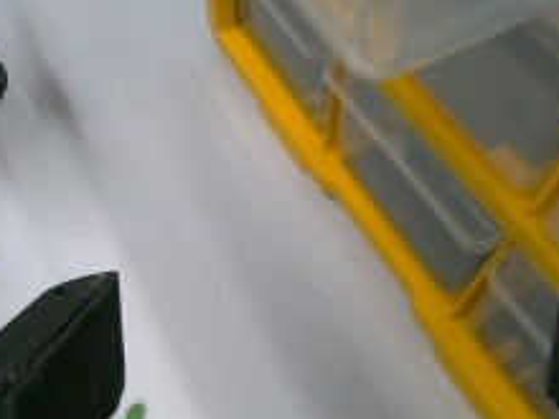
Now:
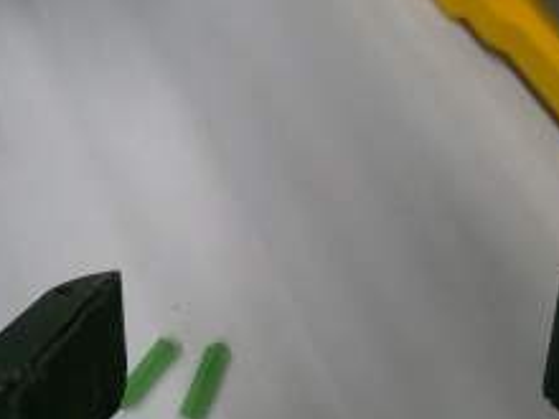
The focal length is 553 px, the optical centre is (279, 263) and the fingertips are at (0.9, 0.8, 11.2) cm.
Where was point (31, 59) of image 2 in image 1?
[15, 215]
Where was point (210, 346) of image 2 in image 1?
[132, 406]
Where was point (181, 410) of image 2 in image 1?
out of view
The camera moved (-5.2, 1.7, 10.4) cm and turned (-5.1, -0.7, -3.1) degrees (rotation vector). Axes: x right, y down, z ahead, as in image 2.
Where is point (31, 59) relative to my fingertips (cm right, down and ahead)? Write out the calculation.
Match in image 1: (15, 215)
Lens distortion: small
With the camera's turn undone = (15, 215) rotated by (5.1, 0.7, 3.1) degrees = (24, 151)
Disparity in y = 151 - 59 = 92 px
Pixels from centre = 151 - 263 = -112 px
Depth = (focal length * move down - pixels from centre * move ahead) / disparity = (553 * 1.7 - (-112) * 10.4) / 92 = (940.1 - (-1164.8)) / 92 = 2104.9 / 92 = 22.9 cm
Right of the camera = (x - centre x) * depth / focal length = (31 - 279) * 22.9 / 553 = -10.3 cm
Down from the camera = (y - centre y) * depth / focal length = (59 - 263) * 22.9 / 553 = -8.4 cm
From the fingertips = (right, down, depth) - fingertips = (-10.3, -8.4, 22.9) - (0.9, 0.8, 11.2) = (-11.2, -9.2, 11.7) cm
Would closing now pinch that exact spot? no
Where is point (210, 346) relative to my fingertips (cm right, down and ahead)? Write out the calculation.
Match in image 1: (132, 406)
Lens distortion: small
With the camera's turn undone = (132, 406) rotated by (5.1, 0.7, 3.1) degrees = (136, 346)
Disparity in x = 136 - 210 = -74 px
Pixels from centre = 136 - 279 = -143 px
Depth = (focal length * move right - pixels from centre * move ahead) / disparity = (553 * (-5.2) - (-143) * 10.4) / (-74) = (-2875.6 - (-1487.2)) / (-74) = -1388.4 / (-74) = 18.8 cm
Right of the camera = (x - centre x) * depth / focal length = (210 - 279) * 18.8 / 553 = -2.3 cm
Down from the camera = (y - centre y) * depth / focal length = (346 - 263) * 18.8 / 553 = 2.8 cm
From the fingertips = (right, down, depth) - fingertips = (-2.3, 2.8, 18.8) - (0.9, 0.8, 11.2) = (-3.2, 2.0, 7.6) cm
Would closing now pinch that exact spot? no
